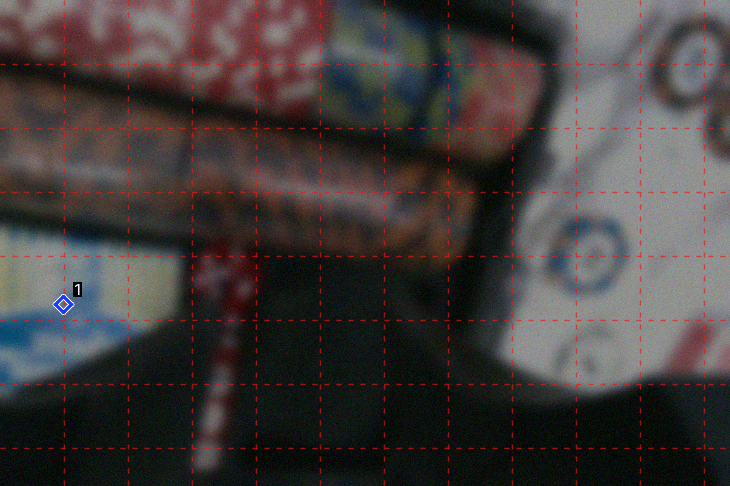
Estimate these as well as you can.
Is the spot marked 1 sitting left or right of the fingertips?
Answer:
left
